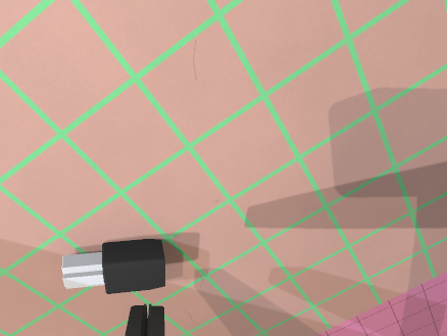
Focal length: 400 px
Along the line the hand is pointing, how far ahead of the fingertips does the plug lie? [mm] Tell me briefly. Approx. 24mm.
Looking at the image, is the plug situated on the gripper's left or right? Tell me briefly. Looks like left.
